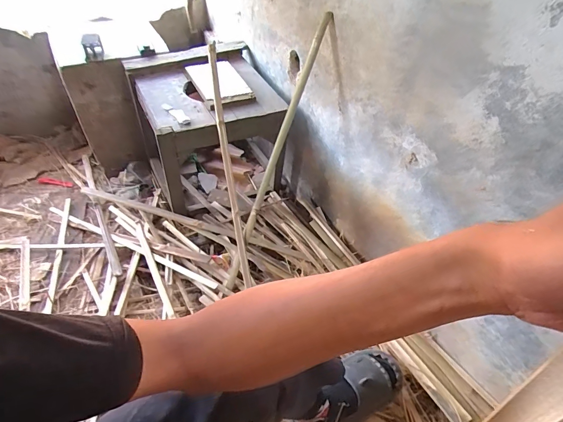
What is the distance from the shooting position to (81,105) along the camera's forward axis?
115.9 cm

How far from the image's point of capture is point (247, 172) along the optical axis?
1.420m

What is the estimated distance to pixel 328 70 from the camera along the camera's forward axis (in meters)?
0.936

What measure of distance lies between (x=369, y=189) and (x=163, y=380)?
79.5 cm

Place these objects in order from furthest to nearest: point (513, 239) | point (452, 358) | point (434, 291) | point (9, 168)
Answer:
point (9, 168), point (452, 358), point (434, 291), point (513, 239)

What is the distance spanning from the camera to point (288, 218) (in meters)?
1.249

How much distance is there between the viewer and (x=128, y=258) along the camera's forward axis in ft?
3.562

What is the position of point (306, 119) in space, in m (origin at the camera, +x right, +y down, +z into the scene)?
(0.083, -0.302, 1.133)

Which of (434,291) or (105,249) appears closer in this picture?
(434,291)

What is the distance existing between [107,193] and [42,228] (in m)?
0.228

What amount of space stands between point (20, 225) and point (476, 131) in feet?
4.420

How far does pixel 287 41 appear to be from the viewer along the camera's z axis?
3.391 feet

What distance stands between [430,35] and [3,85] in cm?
141.2

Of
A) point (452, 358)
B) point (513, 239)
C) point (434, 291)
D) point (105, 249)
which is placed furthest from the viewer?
point (105, 249)

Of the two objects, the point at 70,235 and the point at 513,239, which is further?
the point at 70,235

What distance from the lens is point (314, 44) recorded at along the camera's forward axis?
860 millimetres

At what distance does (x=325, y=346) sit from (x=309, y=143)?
0.973 metres

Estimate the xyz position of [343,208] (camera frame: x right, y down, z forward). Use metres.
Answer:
(0.202, -0.007, 1.126)

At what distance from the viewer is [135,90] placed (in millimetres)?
1075

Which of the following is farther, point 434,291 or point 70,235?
point 70,235

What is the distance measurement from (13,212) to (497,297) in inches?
56.53

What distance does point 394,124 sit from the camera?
795mm

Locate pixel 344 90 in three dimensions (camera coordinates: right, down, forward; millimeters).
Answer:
(164, -315, 898)
